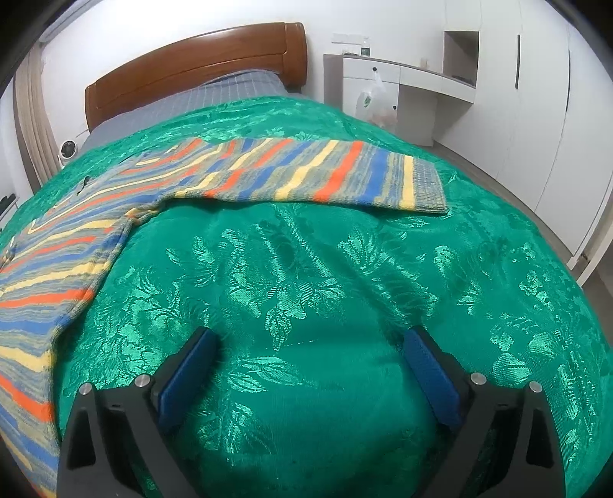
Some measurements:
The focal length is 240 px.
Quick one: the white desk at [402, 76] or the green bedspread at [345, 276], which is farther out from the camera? the white desk
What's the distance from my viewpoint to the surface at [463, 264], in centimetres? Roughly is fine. 11 centimetres
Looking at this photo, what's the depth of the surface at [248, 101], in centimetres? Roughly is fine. 68 centimetres
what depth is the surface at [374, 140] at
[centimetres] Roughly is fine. 25 centimetres
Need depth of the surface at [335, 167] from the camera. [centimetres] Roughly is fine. 19 centimetres
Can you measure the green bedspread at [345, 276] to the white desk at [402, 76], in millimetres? 1717 millimetres
